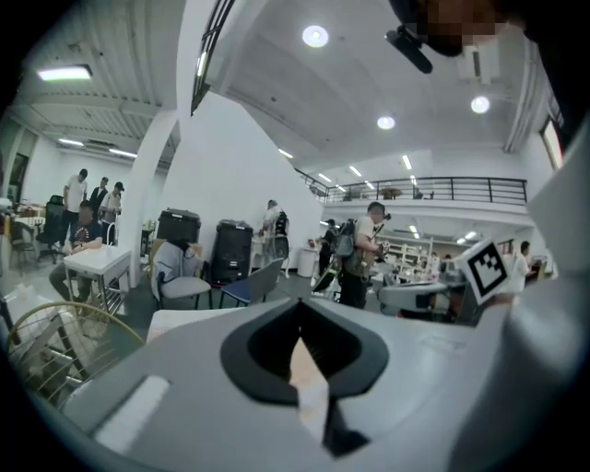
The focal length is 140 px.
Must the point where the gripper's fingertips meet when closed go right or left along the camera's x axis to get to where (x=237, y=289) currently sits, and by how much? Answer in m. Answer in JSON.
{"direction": "left", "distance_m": 0.583}

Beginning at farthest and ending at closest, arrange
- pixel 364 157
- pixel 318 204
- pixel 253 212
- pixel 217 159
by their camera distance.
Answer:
pixel 364 157 → pixel 318 204 → pixel 253 212 → pixel 217 159

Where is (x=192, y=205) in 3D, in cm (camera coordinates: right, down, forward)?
(-186.8, -43.6, 212.5)

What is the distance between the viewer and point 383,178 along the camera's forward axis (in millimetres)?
7855

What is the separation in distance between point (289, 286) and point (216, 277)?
142.3cm

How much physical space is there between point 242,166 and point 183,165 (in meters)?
1.156

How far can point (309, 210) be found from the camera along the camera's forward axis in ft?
13.461

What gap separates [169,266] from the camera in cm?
102.1

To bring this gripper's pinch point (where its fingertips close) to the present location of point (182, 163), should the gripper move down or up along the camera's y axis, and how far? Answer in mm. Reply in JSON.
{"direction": "up", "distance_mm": 1234}

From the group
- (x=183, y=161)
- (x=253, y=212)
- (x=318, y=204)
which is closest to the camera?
(x=183, y=161)

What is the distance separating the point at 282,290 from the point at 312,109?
646.2 centimetres

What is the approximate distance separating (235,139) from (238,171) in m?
0.699

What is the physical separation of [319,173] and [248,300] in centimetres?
938.3

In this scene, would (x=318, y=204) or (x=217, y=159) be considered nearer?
(x=217, y=159)

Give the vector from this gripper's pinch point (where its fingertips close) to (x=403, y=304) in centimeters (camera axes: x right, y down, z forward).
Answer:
(15.1, 5.9, 5.1)

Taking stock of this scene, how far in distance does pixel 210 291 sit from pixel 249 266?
3.537 ft

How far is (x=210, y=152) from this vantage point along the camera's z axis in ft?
7.257

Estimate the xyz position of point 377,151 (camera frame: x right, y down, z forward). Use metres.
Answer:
(4.046, -3.886, 5.802)

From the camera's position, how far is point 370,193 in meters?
5.786

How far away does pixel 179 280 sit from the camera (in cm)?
101.6

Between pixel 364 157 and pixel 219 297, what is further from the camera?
pixel 364 157

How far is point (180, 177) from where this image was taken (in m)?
1.938

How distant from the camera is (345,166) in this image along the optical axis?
25.876 feet

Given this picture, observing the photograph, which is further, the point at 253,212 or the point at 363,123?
the point at 363,123

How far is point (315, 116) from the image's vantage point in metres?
4.897

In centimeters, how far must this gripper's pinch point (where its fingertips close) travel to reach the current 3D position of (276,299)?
226.7

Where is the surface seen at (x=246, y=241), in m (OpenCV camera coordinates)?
(-0.800, 0.203, 2.145)
